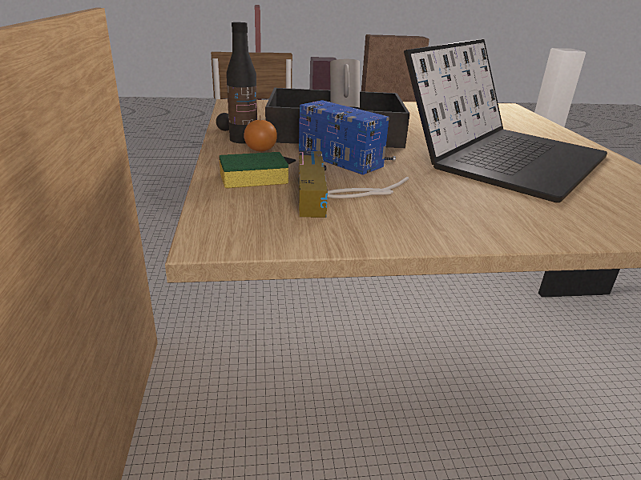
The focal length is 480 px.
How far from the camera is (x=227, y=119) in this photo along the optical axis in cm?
105.8

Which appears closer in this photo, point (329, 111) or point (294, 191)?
point (294, 191)

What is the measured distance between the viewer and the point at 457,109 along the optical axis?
0.989 m

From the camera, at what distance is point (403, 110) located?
1032 millimetres

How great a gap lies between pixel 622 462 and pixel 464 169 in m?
1.114

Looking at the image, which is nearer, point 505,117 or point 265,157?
point 265,157

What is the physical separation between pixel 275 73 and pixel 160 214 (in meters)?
1.006

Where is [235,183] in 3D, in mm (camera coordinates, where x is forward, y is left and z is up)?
(792, 140, 94)

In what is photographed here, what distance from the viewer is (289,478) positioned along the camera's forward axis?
4.274ft

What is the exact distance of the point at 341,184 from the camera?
83.0 centimetres

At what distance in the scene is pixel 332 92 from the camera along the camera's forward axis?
109.9cm

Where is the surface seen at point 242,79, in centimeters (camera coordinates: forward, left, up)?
(94.5, 15.5, 31.8)

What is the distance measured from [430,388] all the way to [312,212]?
112.8 cm

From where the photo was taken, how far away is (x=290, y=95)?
1.163 m

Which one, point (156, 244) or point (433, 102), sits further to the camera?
point (156, 244)

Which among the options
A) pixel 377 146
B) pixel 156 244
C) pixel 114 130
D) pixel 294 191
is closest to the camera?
pixel 294 191

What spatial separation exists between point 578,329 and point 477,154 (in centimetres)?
132.0

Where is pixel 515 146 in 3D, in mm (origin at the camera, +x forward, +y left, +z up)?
(1029, -421, 203)

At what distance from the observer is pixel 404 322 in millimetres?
1921

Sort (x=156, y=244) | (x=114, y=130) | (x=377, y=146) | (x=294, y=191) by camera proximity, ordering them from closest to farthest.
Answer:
(x=294, y=191) → (x=377, y=146) → (x=114, y=130) → (x=156, y=244)

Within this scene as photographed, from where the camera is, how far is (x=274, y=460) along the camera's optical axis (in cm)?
135.0

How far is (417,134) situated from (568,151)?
0.322 meters

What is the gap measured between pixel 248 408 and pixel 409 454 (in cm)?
50.7
